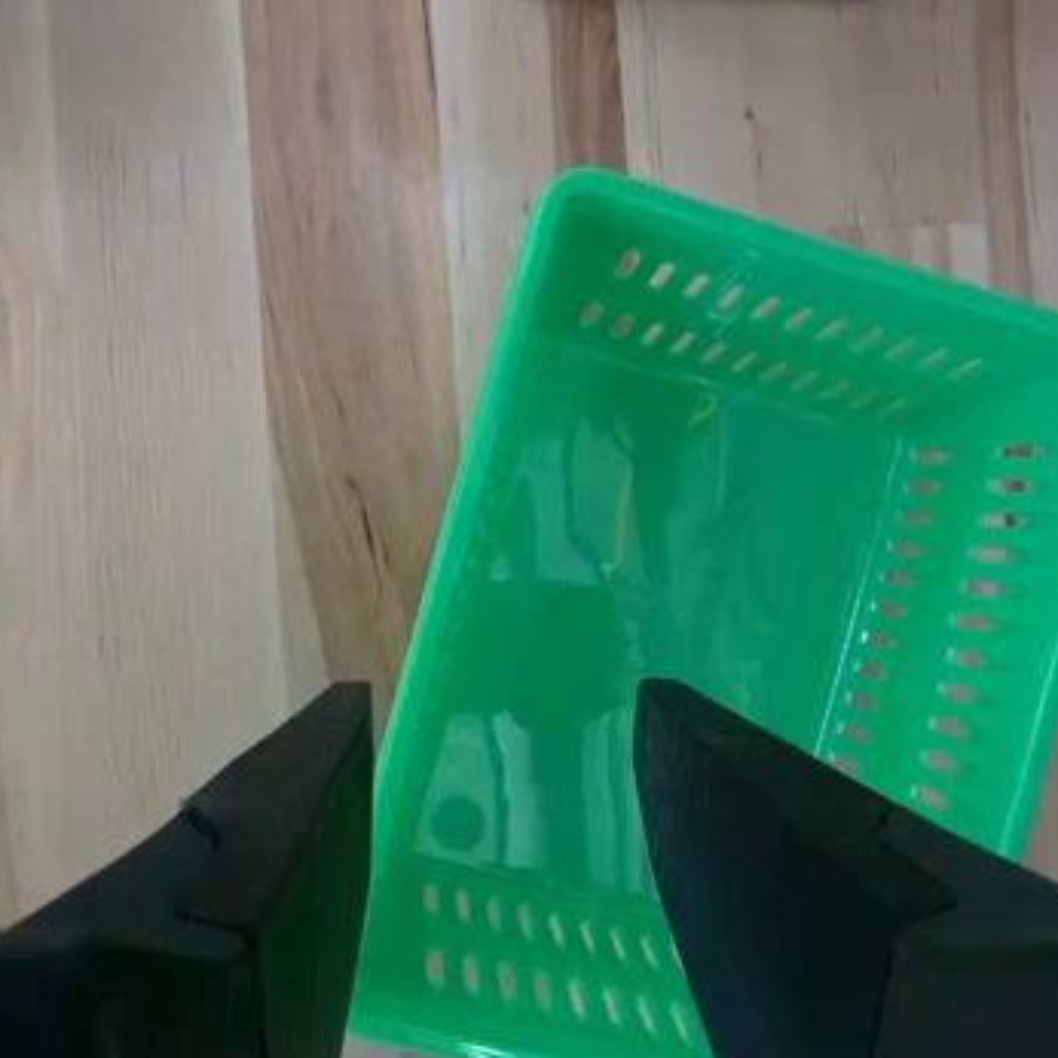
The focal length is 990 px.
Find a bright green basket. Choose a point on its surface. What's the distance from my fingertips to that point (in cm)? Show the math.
Where the fingertips would meet: at (518, 732), depth ~ 11.0 cm
Bright green basket: at (796, 463), depth ~ 22.9 cm
Forward = object depth - fingertip depth = 22.9 - 11.0 = 11.9 cm
Right of the fingertips ~ 7.6 cm
Down from the fingertips ~ -4.1 cm
Straight-line distance = sqrt(forward**2 + right**2 + down**2) = sqrt(11.9**2 + 7.6**2 + (-4.1)**2) = 14.7 cm
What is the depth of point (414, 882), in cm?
21.4
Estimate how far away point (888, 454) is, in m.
0.230
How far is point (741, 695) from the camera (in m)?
0.229
